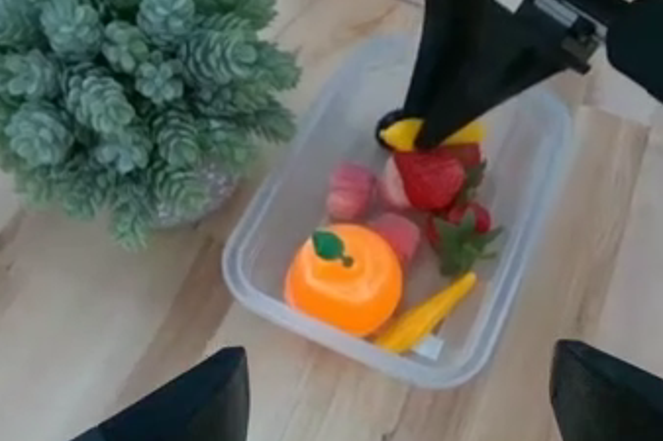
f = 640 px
<question>Would the green plant have to shift right in the image to move horizontally toward the red strawberry @ [432, 169]?</question>
<answer>yes</answer>
<question>Suppose the camera were aimed squarely at the red strawberry @ [432, 169]. Which way, right or left, should it pan to center the green plant?</question>
<answer>left</answer>
<question>A scanner reads this picture one horizontal line at a time, beginning with the top line. Which of the red strawberry @ [432, 169] or the green plant does it reach first?</question>
<answer>the green plant</answer>
